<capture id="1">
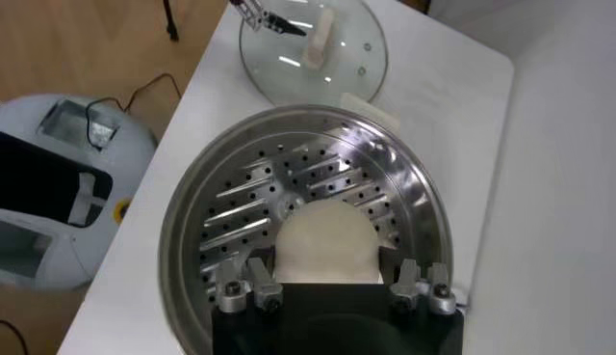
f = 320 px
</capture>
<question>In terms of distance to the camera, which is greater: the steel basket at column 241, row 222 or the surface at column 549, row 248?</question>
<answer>surface at column 549, row 248</answer>
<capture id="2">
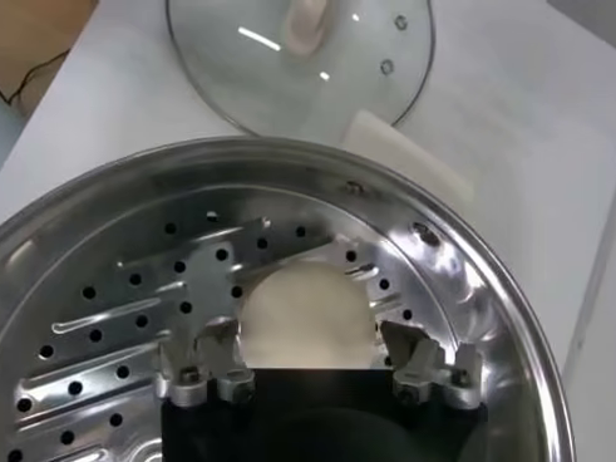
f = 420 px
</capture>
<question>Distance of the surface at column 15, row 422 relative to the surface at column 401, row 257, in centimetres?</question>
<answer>22.7</answer>
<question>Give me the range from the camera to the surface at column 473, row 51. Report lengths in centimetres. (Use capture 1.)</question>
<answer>67.9</answer>
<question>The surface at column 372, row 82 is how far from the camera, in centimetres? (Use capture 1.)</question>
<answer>60.4</answer>
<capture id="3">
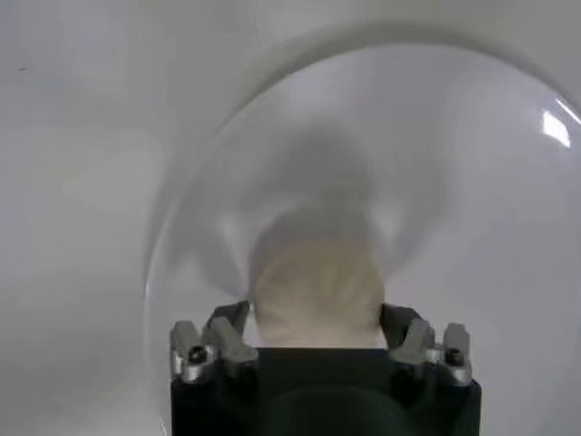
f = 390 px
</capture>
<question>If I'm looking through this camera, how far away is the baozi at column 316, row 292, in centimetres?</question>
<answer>23.3</answer>
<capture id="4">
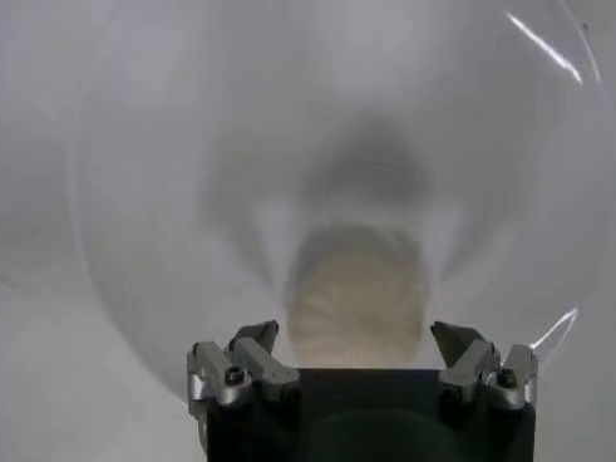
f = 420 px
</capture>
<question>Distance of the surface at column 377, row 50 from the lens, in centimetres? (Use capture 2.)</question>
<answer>44.3</answer>
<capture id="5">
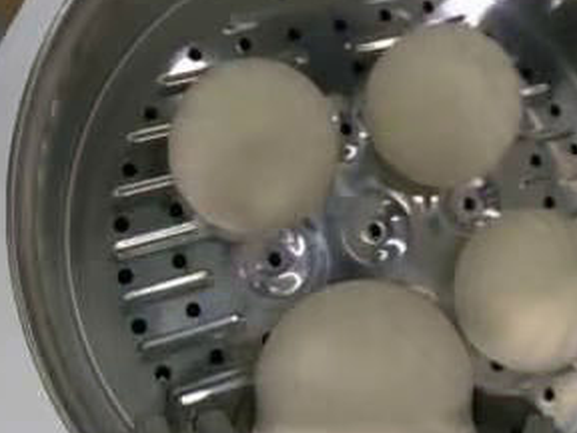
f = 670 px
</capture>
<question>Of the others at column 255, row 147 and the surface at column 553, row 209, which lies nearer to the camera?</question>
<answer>others at column 255, row 147</answer>
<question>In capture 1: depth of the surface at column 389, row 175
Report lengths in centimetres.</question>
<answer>40.3</answer>
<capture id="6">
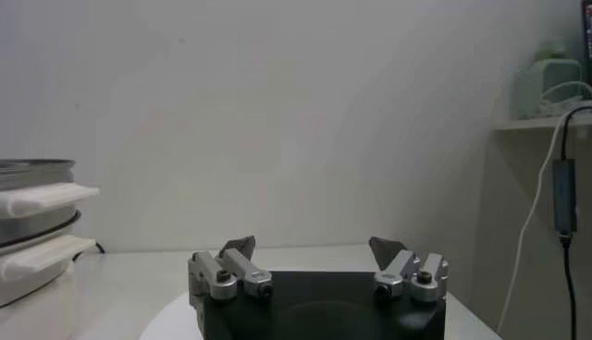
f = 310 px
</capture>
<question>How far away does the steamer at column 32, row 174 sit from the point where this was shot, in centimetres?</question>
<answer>30.8</answer>
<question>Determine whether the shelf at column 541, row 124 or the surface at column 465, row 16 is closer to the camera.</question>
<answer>shelf at column 541, row 124</answer>
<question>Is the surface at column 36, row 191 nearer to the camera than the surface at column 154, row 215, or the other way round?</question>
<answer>surface at column 36, row 191</answer>
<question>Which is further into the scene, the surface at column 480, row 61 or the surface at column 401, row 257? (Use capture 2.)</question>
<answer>surface at column 480, row 61</answer>
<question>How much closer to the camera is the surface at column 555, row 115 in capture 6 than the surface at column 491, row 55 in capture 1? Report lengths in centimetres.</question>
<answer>10.1</answer>
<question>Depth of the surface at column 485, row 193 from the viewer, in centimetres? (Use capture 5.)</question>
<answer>32.7</answer>
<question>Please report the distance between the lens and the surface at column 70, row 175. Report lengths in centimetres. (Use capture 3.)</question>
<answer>22.7</answer>
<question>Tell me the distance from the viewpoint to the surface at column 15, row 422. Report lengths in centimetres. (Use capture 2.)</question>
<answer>20.0</answer>
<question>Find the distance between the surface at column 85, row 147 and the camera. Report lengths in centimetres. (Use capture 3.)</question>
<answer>22.8</answer>
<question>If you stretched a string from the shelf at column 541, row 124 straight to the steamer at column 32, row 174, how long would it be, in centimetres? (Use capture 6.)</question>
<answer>77.9</answer>
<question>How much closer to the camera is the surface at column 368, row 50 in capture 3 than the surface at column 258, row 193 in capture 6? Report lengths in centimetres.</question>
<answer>47.3</answer>
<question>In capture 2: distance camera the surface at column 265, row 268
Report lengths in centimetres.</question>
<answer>24.4</answer>
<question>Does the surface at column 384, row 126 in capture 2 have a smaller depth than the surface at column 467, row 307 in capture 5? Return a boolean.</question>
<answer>True</answer>
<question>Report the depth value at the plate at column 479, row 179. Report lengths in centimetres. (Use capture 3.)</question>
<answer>25.1</answer>
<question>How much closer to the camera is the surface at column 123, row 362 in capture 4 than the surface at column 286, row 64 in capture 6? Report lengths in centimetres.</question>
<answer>39.8</answer>
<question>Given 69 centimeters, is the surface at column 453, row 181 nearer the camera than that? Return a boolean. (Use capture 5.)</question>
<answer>True</answer>
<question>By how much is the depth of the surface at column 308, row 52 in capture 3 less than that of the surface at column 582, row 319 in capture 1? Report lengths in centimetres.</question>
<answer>14.7</answer>
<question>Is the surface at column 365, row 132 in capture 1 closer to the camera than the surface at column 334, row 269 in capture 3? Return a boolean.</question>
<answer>False</answer>
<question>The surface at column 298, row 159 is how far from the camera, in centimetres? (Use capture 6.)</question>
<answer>68.8</answer>
